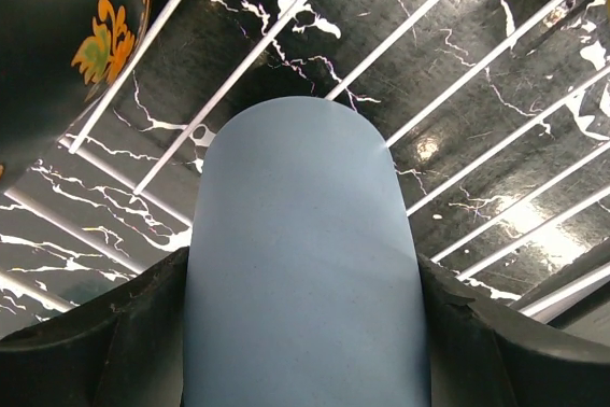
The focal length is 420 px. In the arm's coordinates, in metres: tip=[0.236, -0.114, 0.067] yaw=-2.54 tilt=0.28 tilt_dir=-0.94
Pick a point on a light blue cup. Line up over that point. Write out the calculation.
Light blue cup: at (307, 356)
Spot straight below the gripper: (309, 177)
Error right in the image ≈ 0.001 m
Error up in the image ≈ 0.017 m (measured parallel to the ground, though from here the point appears below the landing spot)
Image right, in the arm's axes = (cos(yaw), sin(yaw)) = (cos(-2.54), sin(-2.54)) = (-0.824, -0.566)
Image up, in the arm's axes = (-sin(yaw), cos(yaw)) = (0.566, -0.824)
Move = error right × image right + error up × image up = 0.001 × (-0.824, -0.566) + 0.017 × (0.566, -0.824) = (0.009, -0.015) m
Goal = tip + move = (0.236, -0.114) + (0.009, -0.015) = (0.245, -0.129) m
Length of the move = √(0.009² + (-0.015)²) = 0.017 m
Lined up before moving (within 0.02 m)? 0.017 < 0.02, so yes
